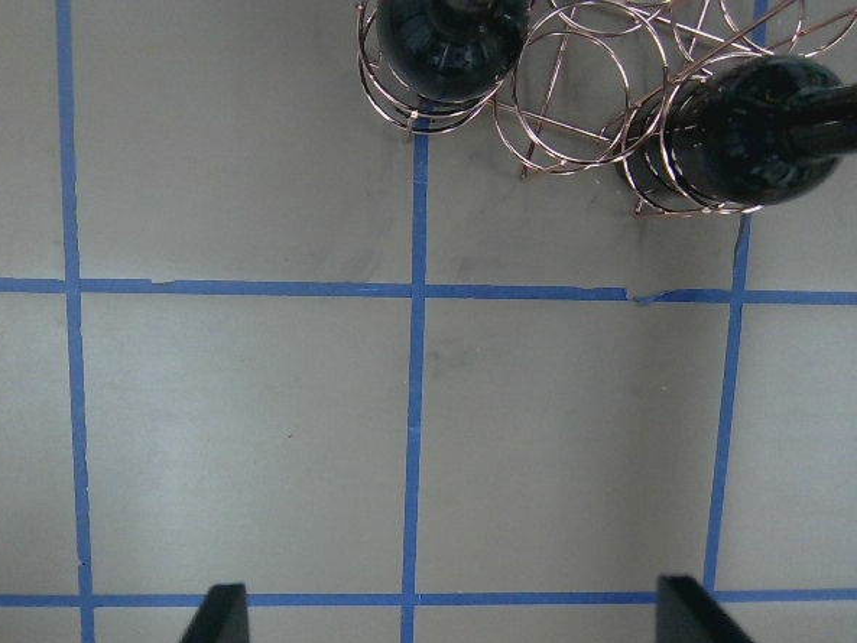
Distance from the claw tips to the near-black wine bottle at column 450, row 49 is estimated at 23.1 centimeters.
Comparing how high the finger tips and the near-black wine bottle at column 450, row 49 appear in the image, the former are lower.
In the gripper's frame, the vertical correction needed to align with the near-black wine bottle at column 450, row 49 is 17.6 centimeters up.
